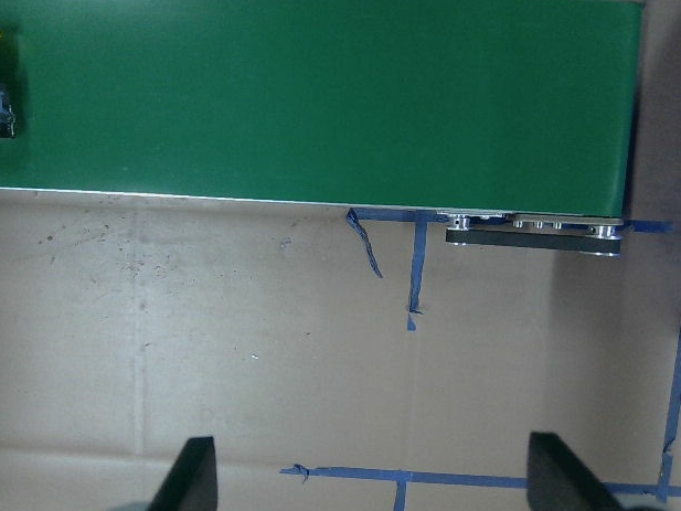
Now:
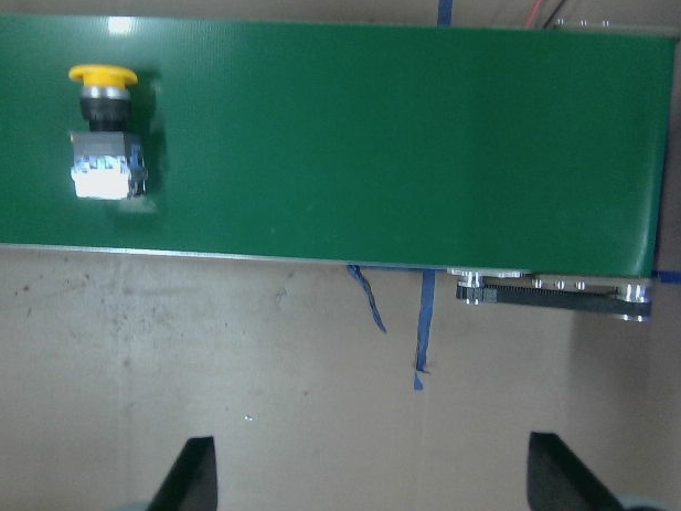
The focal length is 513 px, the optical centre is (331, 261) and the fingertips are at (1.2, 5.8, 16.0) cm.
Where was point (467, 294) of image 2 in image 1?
[455, 237]
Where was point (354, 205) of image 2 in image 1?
[355, 151]
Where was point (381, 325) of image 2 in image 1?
[377, 270]
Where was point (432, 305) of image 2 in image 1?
[424, 251]
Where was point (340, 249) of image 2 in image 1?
[341, 192]
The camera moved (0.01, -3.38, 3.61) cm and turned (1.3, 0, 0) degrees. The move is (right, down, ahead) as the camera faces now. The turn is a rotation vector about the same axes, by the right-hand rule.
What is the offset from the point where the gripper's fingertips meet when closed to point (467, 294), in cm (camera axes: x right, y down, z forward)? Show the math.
In image 1: (455, 237)
Lens distortion: small
Without the rotation = (455, 237) rotated by (-1.3, 0, 0) degrees = (455, 249)
Shift in y = 249 - 294 = -45 px
Pixels from centre = 249 - 261 = -12 px
Depth = (focal length · move down - pixels from centre · move ahead) / shift = (513 · (-3.38) - (-12) · 3.61) / (-45) = (-1733.94 - (-43.32)) / (-45) = -1690.62 / (-45) = 37.6 cm
Right of the camera = (x - centre x) · depth / focal length = (467 - 331) · 37.6 / 513 = 10.0 cm
Down from the camera = (y - centre y) · depth / focal length = (294 - 261) · 37.6 / 513 = 2.4 cm
From the fingertips = (right, down, depth) - fingertips = (10.0, 2.4, 37.6) - (1.2, 5.8, 16.0) = (8.8, -3.4, 21.6) cm
Between the fingers? no
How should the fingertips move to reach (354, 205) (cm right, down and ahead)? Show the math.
In image 1: (355, 151)
Lens distortion: small
Without the rotation = (355, 151) rotated by (-1.3, 0, 0) degrees = (355, 163)
Shift in y = 163 - 205 = -42 px
Pixels from centre = 163 - 261 = -98 px
Depth = (focal length · move down - pixels from centre · move ahead) / shift = (513 · (-3.38) - (-98) · 3.61) / (-42) = (-1733.94 - (-353.78)) / (-42) = -1380.16 / (-42) = 32.9 cm
Right of the camera = (x - centre x) · depth / focal length = (354 - 331) · 32.9 / 513 = 1.5 cm
Down from the camera = (y - centre y) · depth / focal length = (205 - 261) · 32.9 / 513 = -3.6 cm
From the fingertips = (right, down, depth) - fingertips = (1.5, -3.6, 32.9) - (1.2, 5.8, 16.0) = (0.3, -9.4, 16.9) cm
Between the fingers? no
